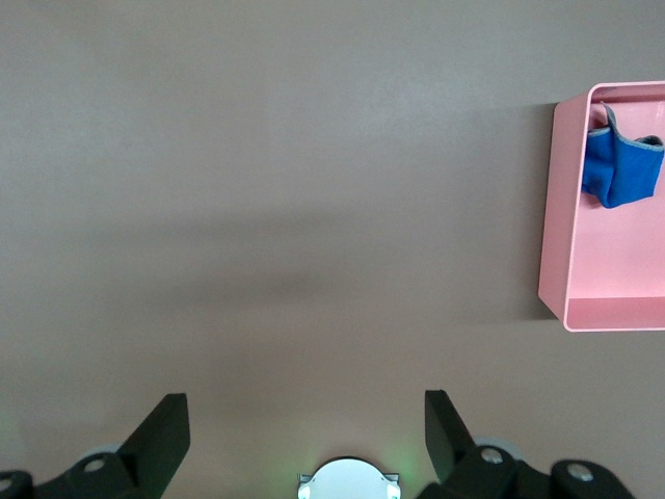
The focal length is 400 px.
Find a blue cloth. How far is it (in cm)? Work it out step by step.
Pixel: (621, 166)
Edges: (598, 199), (634, 140)
Size in pixels = √((634 - 598)² + (199 - 140)²) = 69 px
Actual size ≈ 8.7 cm
Depth = focal length × actual size / size in pixels = 400 × 8.7 / 69 = 50.4 cm
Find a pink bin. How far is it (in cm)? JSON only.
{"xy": [604, 255], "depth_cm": 62.3}
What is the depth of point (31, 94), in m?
0.604
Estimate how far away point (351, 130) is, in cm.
59.7
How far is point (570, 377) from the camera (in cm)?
67.8
